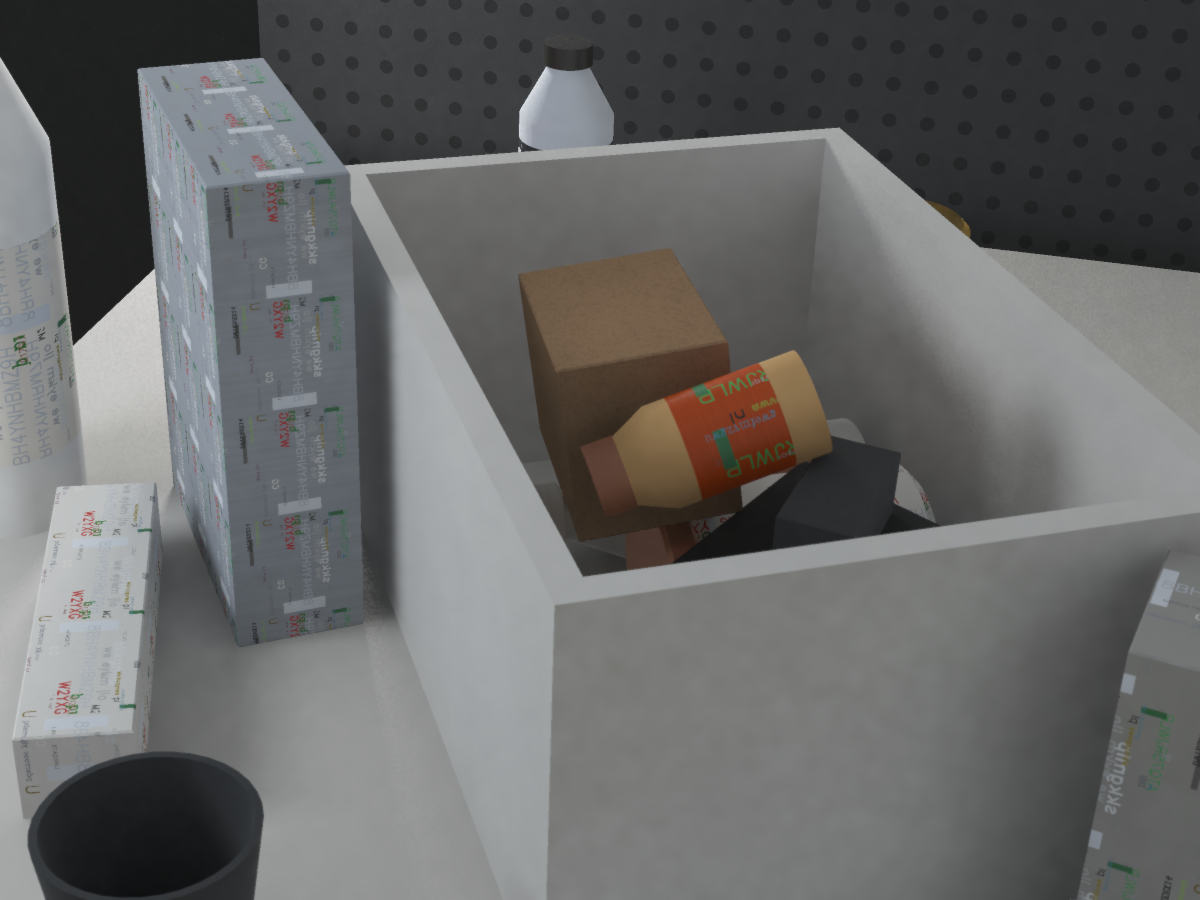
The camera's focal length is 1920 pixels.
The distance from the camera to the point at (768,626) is 62.2cm.
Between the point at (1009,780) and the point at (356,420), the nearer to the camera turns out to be the point at (1009,780).
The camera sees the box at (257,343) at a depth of 78.8cm.
